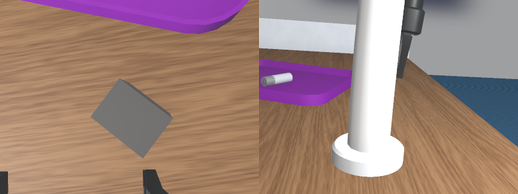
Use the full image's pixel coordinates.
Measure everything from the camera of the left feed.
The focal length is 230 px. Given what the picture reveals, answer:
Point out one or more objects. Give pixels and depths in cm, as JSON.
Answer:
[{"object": "block", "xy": [132, 117], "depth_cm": 12.9}]

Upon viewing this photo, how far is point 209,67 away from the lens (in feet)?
0.537

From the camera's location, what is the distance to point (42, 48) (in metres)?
0.182

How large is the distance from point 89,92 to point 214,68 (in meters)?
0.095

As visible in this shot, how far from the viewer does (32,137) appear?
0.182 meters

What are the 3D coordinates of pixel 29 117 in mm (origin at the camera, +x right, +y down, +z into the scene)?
(-77, 16, 183)

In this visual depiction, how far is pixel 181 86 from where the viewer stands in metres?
0.167

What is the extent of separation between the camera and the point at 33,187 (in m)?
0.182

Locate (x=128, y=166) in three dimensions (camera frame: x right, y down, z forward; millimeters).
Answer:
(0, 51, 172)

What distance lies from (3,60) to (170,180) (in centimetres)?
15.9

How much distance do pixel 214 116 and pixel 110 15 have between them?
0.106 m

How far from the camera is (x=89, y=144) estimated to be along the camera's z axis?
0.176 meters

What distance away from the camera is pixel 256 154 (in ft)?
0.524

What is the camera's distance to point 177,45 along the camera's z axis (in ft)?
0.548
